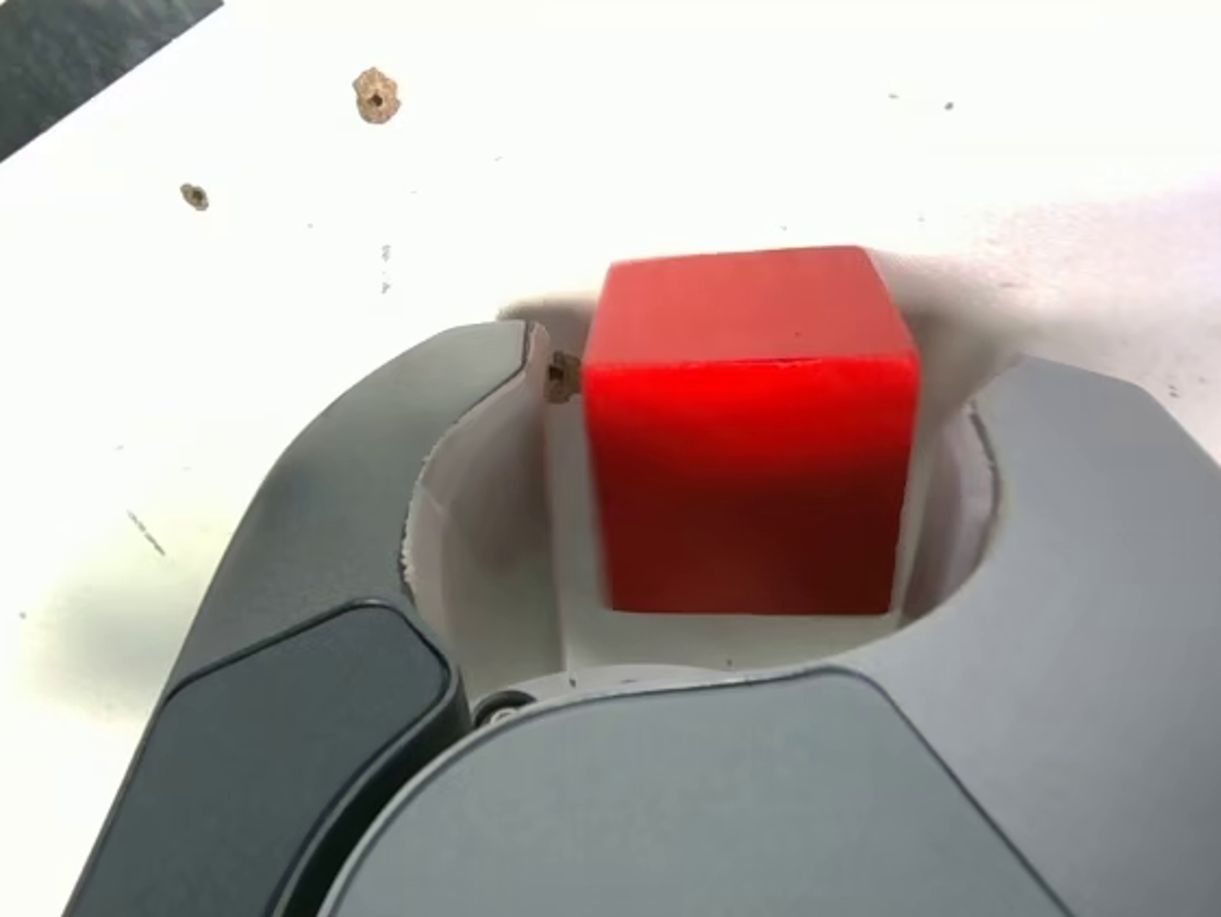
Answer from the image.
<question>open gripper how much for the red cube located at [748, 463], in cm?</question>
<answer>3.9 centimetres or so.</answer>
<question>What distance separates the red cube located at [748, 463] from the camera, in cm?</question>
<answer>The camera is 10.5 centimetres from the red cube located at [748, 463].</answer>
